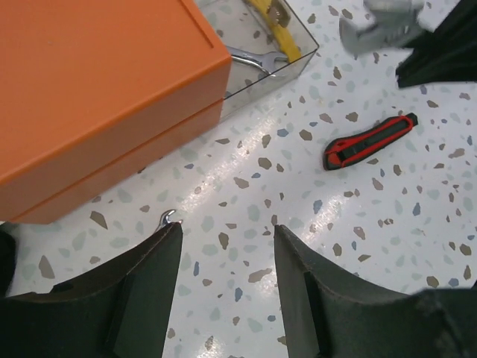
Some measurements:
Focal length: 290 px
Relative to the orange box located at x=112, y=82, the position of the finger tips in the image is lower.
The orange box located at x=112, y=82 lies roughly 152 mm from the fingertips.
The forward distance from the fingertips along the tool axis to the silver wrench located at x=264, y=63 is 310 mm.
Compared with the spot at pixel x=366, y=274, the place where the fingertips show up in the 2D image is higher.
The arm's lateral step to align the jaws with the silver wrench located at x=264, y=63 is 39 mm to the right.
